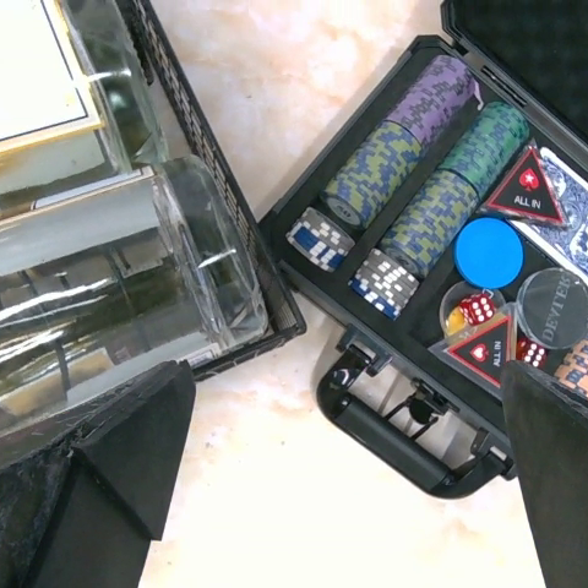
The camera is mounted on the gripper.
Which way is the small red die at <477, 306> from the fingertips, left or right, and how far? 8.5 centimetres to the right, roughly.
Estimate depth: the small red die at <477, 306>. Close to 35.8 centimetres.
